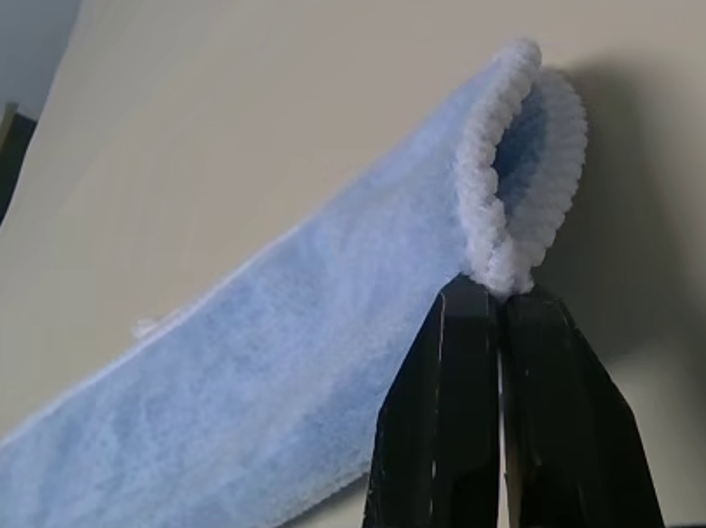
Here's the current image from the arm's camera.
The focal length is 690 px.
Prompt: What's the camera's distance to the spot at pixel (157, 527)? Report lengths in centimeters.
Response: 25.2 centimeters

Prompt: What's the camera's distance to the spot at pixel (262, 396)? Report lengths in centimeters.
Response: 22.7 centimeters

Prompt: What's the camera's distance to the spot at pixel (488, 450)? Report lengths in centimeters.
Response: 8.3 centimeters

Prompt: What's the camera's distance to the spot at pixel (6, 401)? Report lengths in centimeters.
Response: 55.4 centimeters

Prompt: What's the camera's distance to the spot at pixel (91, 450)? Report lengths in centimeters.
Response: 31.4 centimeters

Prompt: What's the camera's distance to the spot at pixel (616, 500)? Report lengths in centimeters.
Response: 7.5 centimeters

